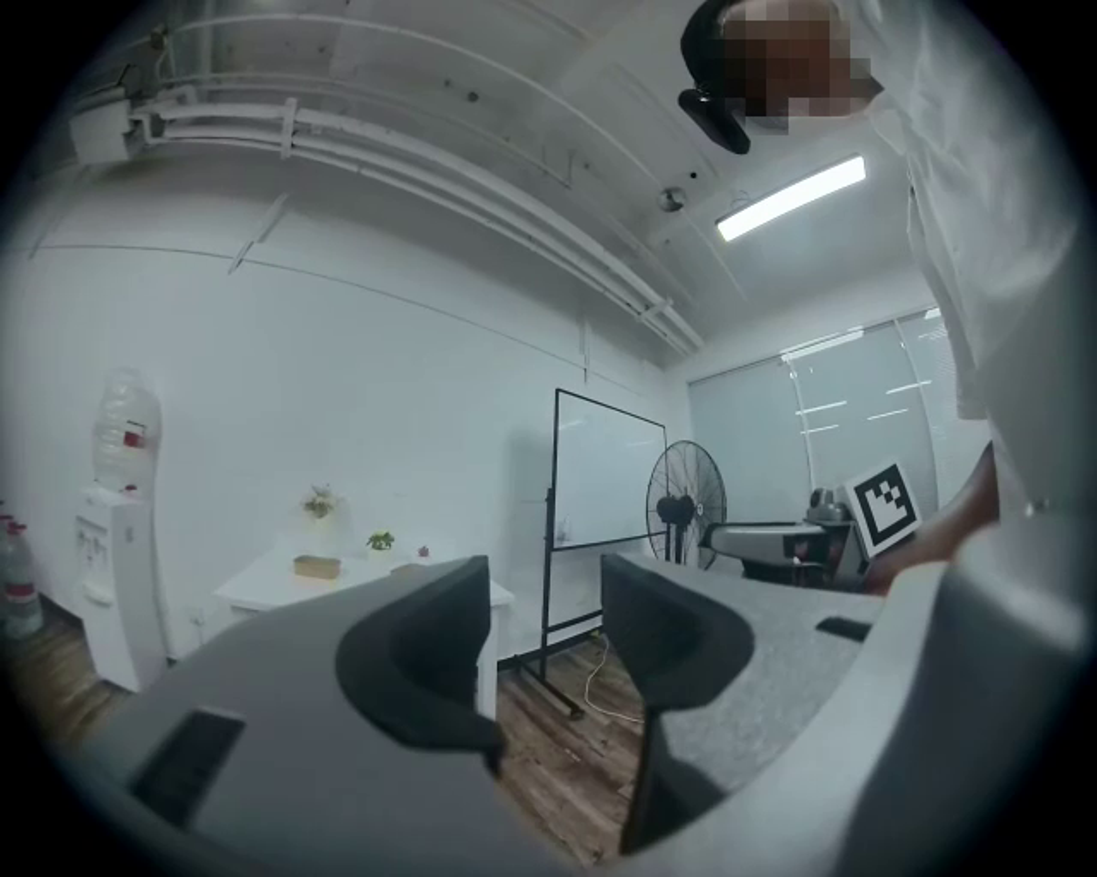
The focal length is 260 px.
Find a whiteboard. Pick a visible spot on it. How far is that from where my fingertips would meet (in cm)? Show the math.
Where the fingertips would meet: at (564, 551), depth ≈ 11.0 cm
Whiteboard: at (607, 449), depth ≈ 168.3 cm
Forward = object depth - fingertip depth = 168.3 - 11.0 = 157.3 cm
Right of the fingertips ≈ 39.9 cm
Down from the fingertips ≈ 5.7 cm
Total distance = √(forward² + right² + down²) = √(157.3² + 39.9² + 5.7²) = 162.4 cm
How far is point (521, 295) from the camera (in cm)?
191.6
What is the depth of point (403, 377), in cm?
127.4
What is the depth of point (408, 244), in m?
1.393
